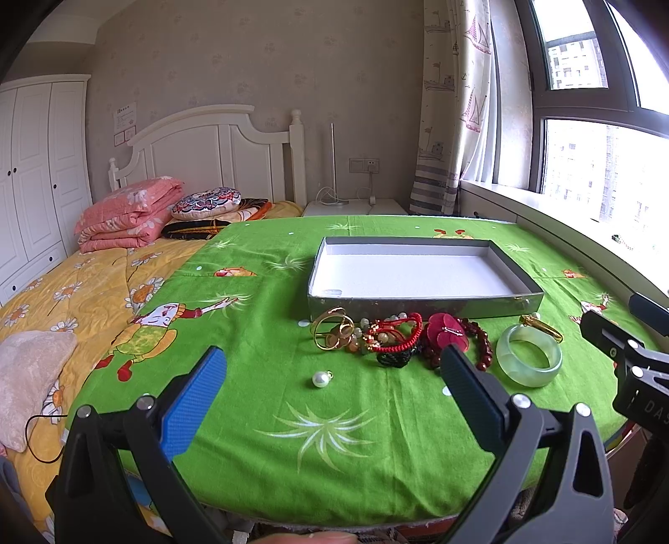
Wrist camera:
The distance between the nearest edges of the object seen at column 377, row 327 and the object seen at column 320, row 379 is 4.3 centimetres.
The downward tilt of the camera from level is 28 degrees.
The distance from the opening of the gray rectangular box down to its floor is 2.9 centimetres.
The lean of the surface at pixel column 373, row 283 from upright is 88 degrees.
